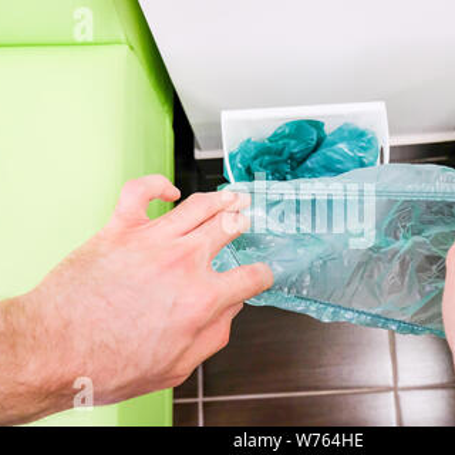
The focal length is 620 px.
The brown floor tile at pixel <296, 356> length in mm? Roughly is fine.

About 320 millimetres.

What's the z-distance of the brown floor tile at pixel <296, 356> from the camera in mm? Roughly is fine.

About 1074 millimetres.

